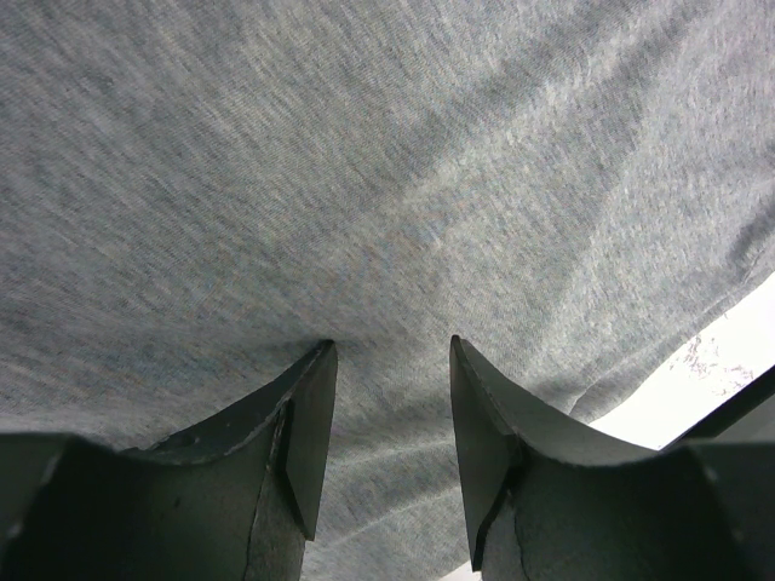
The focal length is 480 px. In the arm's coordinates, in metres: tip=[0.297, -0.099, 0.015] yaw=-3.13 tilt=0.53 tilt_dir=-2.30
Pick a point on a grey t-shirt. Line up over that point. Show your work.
Grey t-shirt: at (244, 182)
Going straight down, the gripper lands at: (380, 338)
Offset right in the image: about -0.035 m
Offset up in the image: about 0.056 m
Image right, in the arm's axes = (cos(yaw), sin(yaw)) = (cos(-3.13), sin(-3.13)) = (-1.000, -0.012)
Image up, in the arm's axes = (-sin(yaw), cos(yaw)) = (0.012, -1.000)
Move = offset right * image right + offset up * image up = -0.035 * (-1.000, -0.012) + 0.056 * (0.012, -1.000) = (0.036, -0.056) m
New position = tip + move = (0.297, -0.099) + (0.036, -0.056) = (0.333, -0.155) m
Distance to move = sqrt(0.036^2 + (-0.056)^2) = 0.067 m
Already lined up (within 0.02 m)? 0.067 >= 0.02, so no
